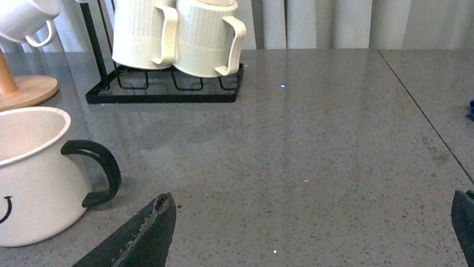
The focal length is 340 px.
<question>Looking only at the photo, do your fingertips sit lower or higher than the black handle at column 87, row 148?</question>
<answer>The fingertips are lower in the photo.</answer>
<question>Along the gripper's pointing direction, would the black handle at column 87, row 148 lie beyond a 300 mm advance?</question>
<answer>no</answer>
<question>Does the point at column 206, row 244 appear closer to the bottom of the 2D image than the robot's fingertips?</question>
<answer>Yes.</answer>
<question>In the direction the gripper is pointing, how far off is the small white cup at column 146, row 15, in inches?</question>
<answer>14.6 in along the approach axis.</answer>
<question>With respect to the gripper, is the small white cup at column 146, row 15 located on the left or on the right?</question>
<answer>The answer is left.</answer>
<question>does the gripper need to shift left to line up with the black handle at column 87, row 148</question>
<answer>yes</answer>
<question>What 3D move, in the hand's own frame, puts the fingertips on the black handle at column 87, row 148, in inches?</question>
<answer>Move 6.4 in left, 3.5 in down and 6.1 in forward.</answer>
